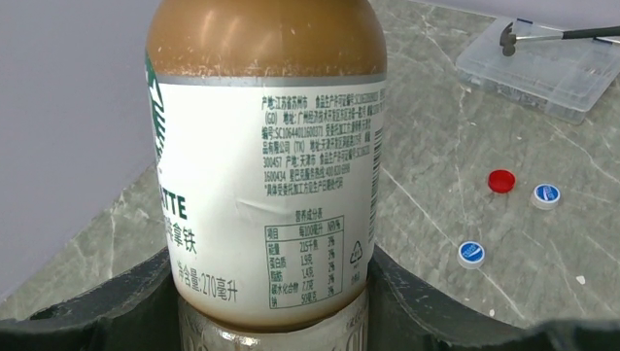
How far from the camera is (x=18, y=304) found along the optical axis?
60.9 cm

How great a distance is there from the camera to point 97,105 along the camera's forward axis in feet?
2.042

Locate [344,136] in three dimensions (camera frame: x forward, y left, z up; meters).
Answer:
(0.081, -0.007, 0.007)

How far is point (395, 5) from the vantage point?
34.41 inches

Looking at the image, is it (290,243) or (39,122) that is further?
(39,122)

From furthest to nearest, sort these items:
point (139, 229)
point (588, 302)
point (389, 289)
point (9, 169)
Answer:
point (139, 229) → point (9, 169) → point (588, 302) → point (389, 289)

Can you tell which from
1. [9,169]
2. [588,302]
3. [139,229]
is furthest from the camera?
[139,229]

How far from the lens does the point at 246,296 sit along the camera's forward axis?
8.6 cm

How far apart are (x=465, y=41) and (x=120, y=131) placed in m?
0.612

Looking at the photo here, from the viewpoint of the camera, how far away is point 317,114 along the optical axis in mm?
77

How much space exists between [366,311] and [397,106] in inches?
24.19

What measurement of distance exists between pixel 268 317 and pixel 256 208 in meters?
0.025

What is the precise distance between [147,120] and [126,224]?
0.575ft

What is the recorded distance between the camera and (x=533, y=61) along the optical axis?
65.2 cm

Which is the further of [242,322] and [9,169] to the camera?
[9,169]

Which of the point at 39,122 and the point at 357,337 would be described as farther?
the point at 39,122

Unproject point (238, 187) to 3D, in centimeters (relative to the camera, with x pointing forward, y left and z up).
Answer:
(7.9, 1.3, -0.2)

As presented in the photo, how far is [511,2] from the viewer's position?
0.804m

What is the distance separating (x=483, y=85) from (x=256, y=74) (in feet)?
2.212

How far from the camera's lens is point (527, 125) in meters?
0.618

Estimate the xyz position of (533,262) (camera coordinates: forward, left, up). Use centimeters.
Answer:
(49.2, -26.2, -10.1)

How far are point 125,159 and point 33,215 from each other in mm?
159

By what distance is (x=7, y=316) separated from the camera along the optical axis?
58.9cm
